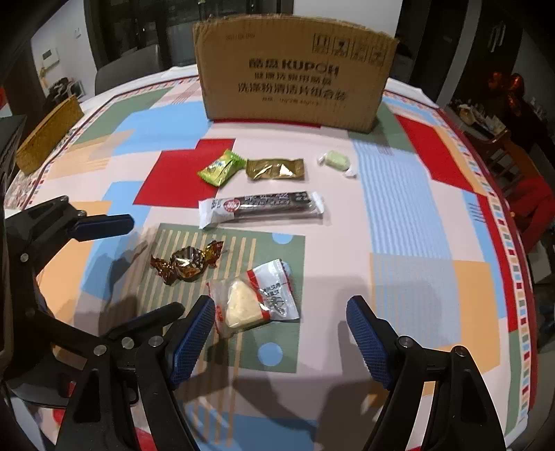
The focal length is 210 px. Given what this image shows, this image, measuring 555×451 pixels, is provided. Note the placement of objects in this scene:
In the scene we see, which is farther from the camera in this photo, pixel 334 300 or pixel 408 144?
pixel 408 144

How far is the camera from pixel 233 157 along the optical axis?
0.672 feet

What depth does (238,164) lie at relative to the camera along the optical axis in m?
0.204

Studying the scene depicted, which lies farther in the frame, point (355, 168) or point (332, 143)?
point (332, 143)

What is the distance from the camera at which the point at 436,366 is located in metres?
0.058

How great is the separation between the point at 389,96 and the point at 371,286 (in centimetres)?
45.7

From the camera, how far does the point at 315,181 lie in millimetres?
206

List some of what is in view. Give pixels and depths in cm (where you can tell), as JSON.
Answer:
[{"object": "woven golden box", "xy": [49, 135]}, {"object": "cardboard box", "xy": [294, 73], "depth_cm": 19.2}, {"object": "grey chair", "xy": [128, 74]}, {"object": "brown foil candy", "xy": [187, 262], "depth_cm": 14.5}, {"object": "pale cake", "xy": [253, 300], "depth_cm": 13.9}]

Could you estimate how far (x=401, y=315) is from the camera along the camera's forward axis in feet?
0.472

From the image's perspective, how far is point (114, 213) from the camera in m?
0.182

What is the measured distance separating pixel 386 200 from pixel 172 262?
0.681 ft

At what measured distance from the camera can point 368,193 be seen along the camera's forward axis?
20.3 cm

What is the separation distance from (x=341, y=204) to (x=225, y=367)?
16.8 centimetres

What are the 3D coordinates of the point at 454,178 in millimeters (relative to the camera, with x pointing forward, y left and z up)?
(233, -260, 91)

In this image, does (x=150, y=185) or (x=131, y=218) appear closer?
(x=131, y=218)

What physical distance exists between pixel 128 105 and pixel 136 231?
415mm

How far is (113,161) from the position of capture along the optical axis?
225 mm

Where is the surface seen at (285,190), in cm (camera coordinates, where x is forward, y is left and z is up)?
(19.9, -0.5, 4.5)
